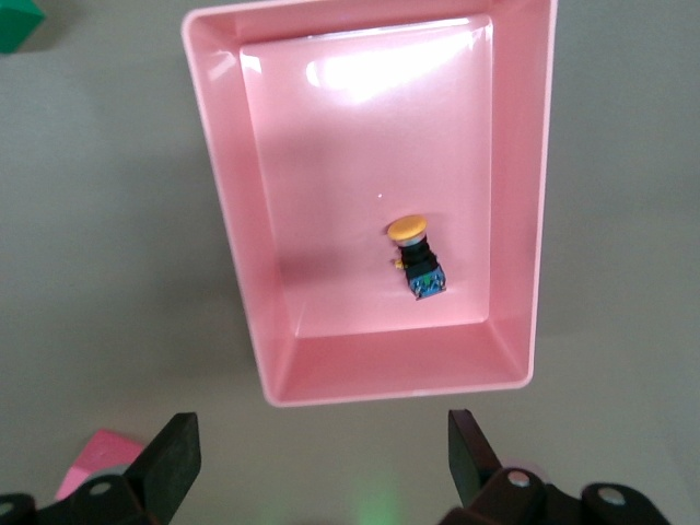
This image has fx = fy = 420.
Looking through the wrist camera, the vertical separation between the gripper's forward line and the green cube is 233 millimeters up.
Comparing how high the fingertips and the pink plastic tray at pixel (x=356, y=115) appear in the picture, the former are lower.
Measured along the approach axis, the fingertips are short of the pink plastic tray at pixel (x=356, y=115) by 241 millimeters.
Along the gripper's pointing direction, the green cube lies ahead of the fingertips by 211 millimeters.
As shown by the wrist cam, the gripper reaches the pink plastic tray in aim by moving up.
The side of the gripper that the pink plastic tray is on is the right.
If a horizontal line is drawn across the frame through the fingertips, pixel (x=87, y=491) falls below it.
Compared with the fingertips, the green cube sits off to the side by 260 millimeters to the left.
